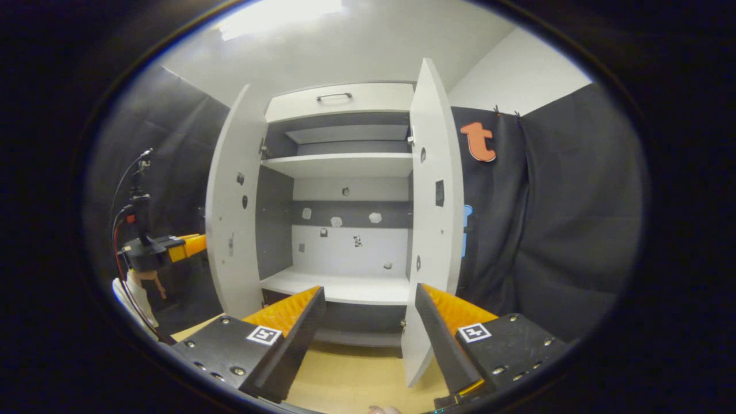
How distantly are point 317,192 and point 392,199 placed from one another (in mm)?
328

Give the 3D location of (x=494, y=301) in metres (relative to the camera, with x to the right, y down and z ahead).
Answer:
(0.724, 0.590, 0.757)

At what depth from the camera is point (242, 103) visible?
0.35m

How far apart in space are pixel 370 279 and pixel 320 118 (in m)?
0.67

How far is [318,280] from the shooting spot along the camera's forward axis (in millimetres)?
603

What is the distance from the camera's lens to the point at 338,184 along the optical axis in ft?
2.54

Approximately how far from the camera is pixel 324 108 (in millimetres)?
477

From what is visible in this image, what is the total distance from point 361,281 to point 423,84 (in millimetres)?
688

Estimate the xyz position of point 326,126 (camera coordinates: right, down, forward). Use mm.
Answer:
(-151, -342, 581)

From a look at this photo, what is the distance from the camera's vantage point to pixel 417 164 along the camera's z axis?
0.40 m

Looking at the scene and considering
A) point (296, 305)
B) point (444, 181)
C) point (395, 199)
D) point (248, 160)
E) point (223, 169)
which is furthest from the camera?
point (395, 199)

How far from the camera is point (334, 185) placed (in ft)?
2.55

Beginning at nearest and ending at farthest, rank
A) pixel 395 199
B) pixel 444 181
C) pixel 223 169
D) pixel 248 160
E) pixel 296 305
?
pixel 296 305 < pixel 444 181 < pixel 223 169 < pixel 248 160 < pixel 395 199

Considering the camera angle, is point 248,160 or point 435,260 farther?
point 248,160

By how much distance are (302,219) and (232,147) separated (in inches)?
19.01

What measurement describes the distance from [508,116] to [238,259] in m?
1.49

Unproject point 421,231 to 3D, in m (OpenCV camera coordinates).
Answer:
(0.106, 0.045, 0.356)

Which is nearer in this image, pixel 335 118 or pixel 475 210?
pixel 335 118

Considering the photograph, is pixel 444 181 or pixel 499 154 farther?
pixel 499 154

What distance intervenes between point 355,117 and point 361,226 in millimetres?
478

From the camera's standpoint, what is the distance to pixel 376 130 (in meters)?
0.63

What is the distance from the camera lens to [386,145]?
73.8cm

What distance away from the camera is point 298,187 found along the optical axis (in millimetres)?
790
